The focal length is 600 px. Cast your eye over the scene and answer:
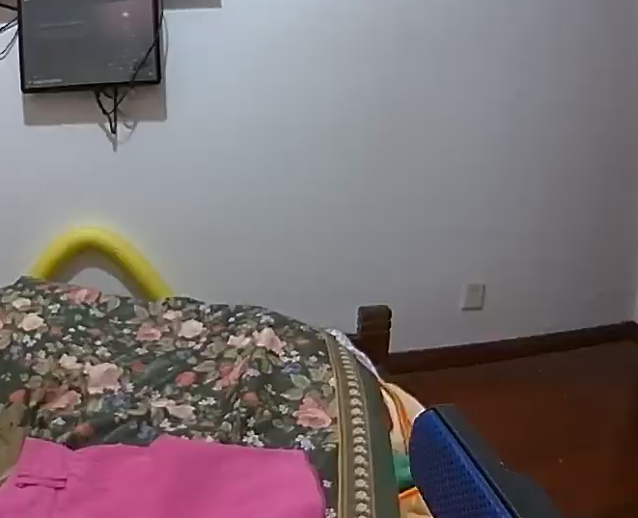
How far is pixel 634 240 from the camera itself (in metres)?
2.23

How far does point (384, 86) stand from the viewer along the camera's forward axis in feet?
5.87

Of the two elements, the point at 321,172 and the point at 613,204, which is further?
the point at 613,204

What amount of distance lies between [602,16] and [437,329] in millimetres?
1317

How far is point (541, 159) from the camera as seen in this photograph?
2.01 metres

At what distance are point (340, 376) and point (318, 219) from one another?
109.1 centimetres

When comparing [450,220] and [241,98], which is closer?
[241,98]

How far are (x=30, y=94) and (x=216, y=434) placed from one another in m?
1.32

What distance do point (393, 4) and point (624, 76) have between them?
1016mm

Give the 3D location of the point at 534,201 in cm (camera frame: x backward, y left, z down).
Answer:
(-204.4, -78.4, -19.7)

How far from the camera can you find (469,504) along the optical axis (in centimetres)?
10.6

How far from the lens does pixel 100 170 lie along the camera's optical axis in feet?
5.37

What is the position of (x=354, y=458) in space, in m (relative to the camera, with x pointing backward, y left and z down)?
(-0.638, -0.047, 0.218)

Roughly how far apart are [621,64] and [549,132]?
46.2 centimetres

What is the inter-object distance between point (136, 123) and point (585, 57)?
160.2 cm

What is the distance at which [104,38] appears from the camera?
147.0 cm

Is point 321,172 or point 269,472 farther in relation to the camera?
point 321,172

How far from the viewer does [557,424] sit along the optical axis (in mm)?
1751

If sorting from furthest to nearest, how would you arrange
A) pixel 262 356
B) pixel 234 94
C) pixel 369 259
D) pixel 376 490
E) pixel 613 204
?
pixel 613 204 → pixel 369 259 → pixel 234 94 → pixel 262 356 → pixel 376 490

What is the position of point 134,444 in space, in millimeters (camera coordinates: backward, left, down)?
(-611, 195, 206)

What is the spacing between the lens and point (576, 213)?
211.1cm

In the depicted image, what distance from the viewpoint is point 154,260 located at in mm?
1748

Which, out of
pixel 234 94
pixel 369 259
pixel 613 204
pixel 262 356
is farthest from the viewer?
pixel 613 204
